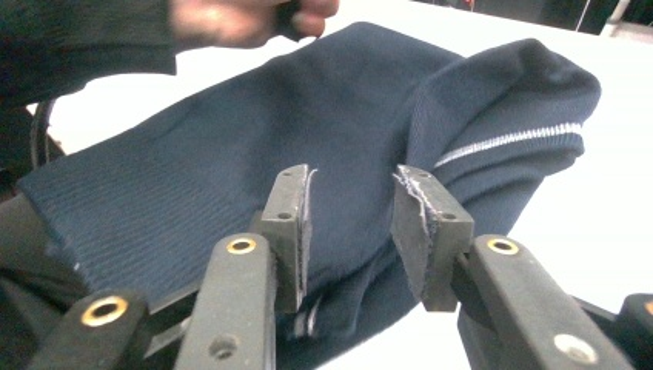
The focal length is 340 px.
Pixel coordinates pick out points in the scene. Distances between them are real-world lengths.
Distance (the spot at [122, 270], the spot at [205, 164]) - 8.4 centimetres
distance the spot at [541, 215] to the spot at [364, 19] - 37.9 centimetres
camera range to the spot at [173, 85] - 34.0 centimetres
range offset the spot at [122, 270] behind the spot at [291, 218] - 9.1 centimetres
